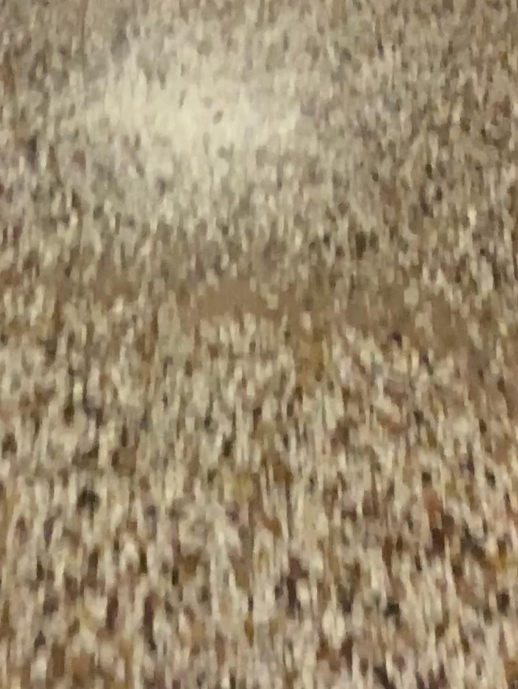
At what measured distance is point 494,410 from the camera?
1546mm

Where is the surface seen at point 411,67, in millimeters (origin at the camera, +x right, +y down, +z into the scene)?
(273, -498, 1994)

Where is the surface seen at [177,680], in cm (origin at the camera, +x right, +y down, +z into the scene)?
(-9, 36, 122)

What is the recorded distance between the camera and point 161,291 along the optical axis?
1.55 meters

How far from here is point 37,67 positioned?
5.88ft

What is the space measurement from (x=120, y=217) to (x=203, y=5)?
0.57 m

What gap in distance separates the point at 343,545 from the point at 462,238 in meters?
0.60

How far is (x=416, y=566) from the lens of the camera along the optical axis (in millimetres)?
1368

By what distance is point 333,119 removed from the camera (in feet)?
6.11

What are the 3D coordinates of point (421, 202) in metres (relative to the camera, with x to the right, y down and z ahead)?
(0.26, -0.23, 1.78)

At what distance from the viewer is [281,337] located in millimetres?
1545

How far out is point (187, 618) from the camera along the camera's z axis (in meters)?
1.26

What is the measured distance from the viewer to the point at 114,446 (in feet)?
4.53

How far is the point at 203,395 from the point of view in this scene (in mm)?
1456
